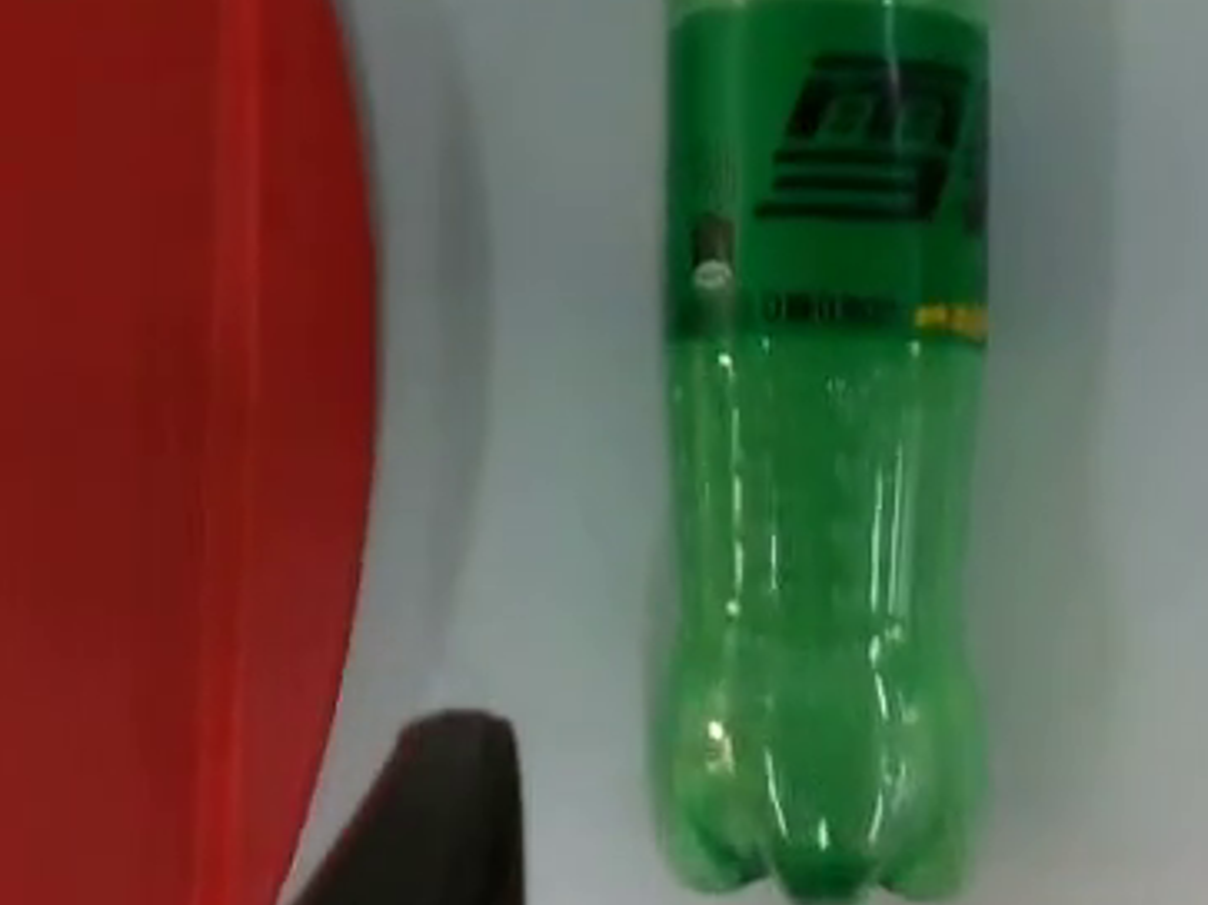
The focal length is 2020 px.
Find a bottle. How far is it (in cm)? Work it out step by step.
Position in the image: (820, 750)
Endpoints: (667, 250), (983, 254)
Size in the image = sqrt((983 - 667)^2 + (254 - 250)^2) = 316 px
True size: about 5.8 cm
Distance from the camera = focal length * true size / size in the image = 2020 * 5.8 / 316 = 37.1 cm
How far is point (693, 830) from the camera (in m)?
0.369
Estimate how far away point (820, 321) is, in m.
0.355
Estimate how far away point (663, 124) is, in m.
0.418
